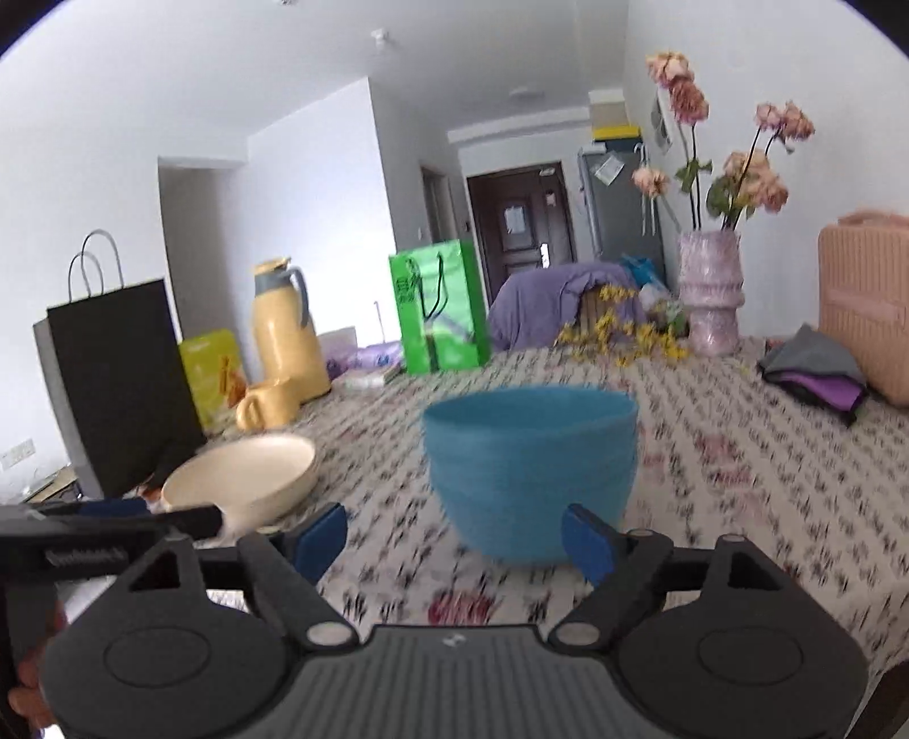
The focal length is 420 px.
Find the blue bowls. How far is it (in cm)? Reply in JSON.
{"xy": [530, 466], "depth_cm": 22.0}
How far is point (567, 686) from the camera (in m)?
0.045
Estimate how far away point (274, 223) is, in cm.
321.5
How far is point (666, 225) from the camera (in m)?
2.593
